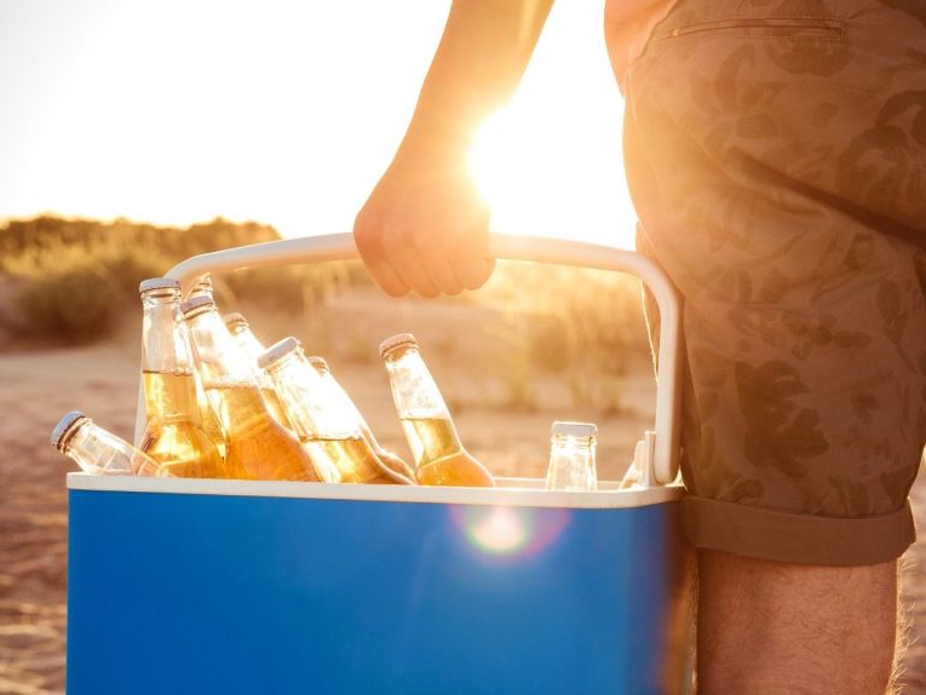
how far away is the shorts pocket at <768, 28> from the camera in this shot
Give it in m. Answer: About 1.088 meters.
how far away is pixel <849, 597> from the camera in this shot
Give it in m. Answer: About 1.101 meters.
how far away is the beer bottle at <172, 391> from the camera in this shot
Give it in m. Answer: About 1.278 meters.
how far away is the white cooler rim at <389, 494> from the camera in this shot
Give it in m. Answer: About 1.083 meters.
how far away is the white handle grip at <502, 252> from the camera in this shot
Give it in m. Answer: About 1.191 meters.
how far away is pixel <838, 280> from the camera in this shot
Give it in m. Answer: About 1.090 meters.
